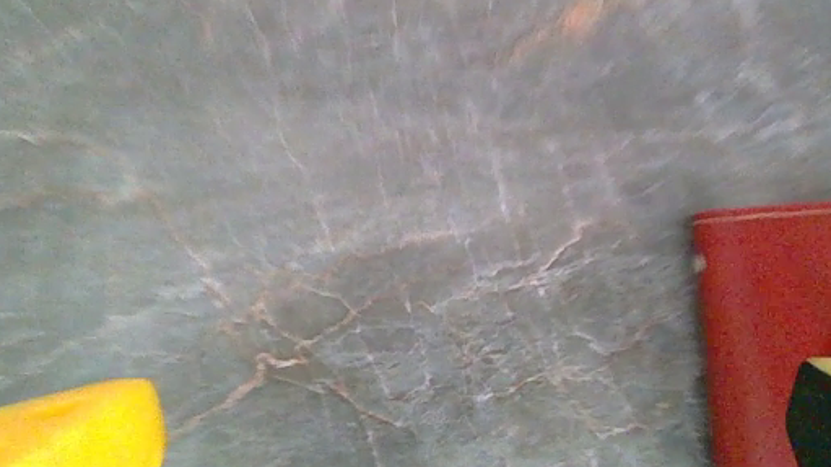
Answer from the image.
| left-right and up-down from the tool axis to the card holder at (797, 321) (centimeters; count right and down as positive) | [+10.2, +6.1] |
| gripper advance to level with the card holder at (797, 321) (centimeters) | 9.0 |
